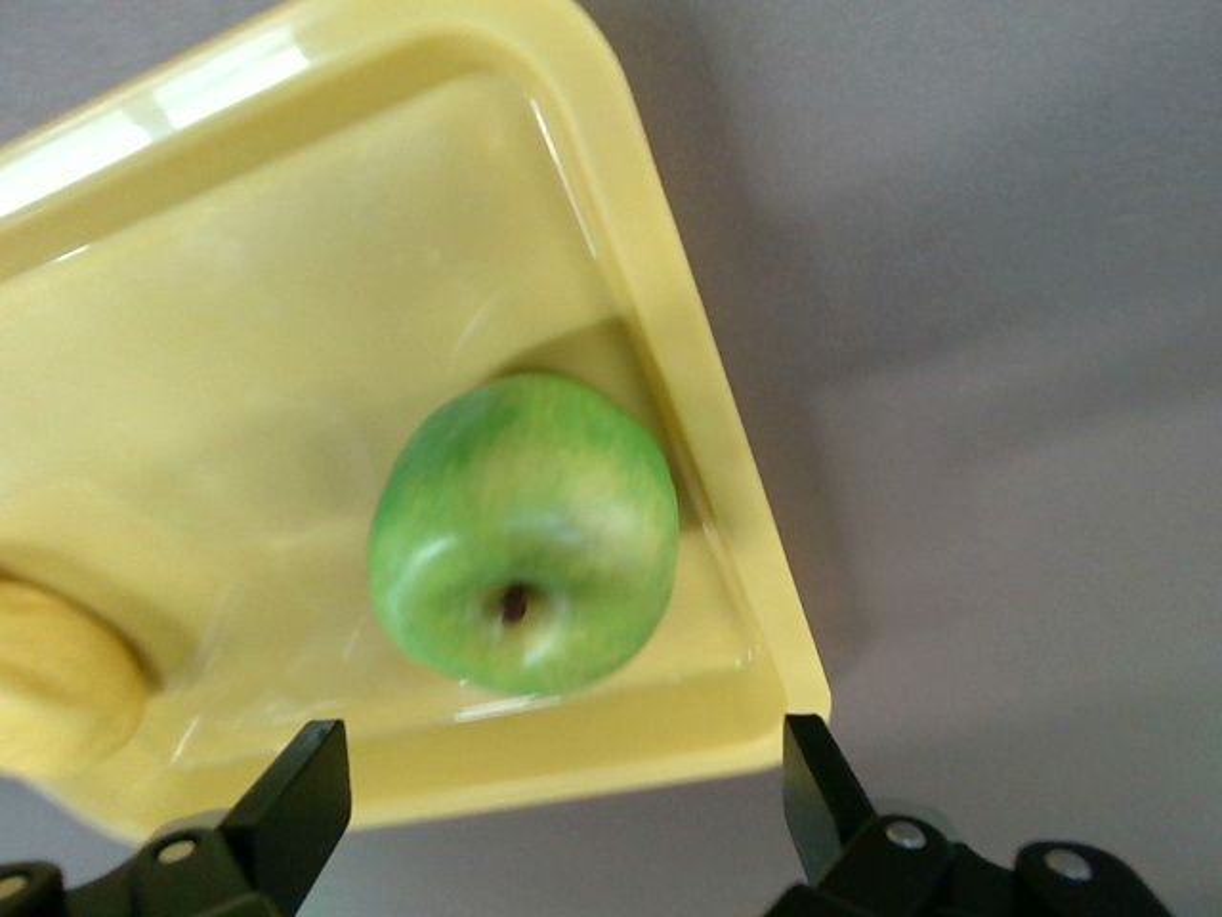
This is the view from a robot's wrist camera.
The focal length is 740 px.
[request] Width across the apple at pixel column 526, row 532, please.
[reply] 8cm
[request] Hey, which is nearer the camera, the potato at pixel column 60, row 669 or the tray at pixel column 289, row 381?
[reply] the tray
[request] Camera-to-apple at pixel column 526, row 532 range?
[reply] 17cm
